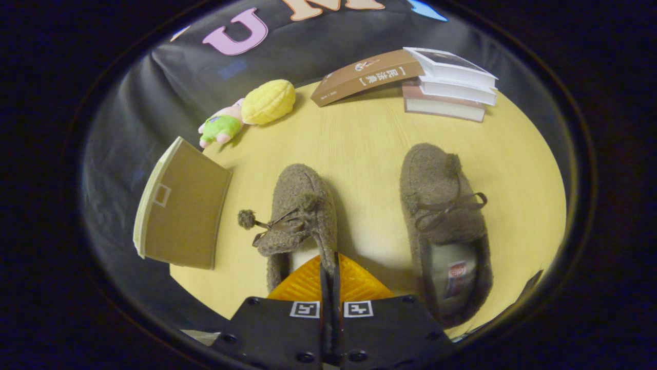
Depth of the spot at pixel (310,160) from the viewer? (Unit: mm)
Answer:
298 millimetres or so.
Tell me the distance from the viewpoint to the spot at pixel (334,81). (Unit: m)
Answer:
That's 0.319 metres.
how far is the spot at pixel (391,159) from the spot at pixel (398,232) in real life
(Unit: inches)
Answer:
It comes to 4.8 inches.
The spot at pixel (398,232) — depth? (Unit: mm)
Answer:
Approximately 194 millimetres.
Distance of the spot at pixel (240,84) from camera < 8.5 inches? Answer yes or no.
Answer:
no
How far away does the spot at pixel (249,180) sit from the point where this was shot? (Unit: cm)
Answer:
It's about 33.9 centimetres away.
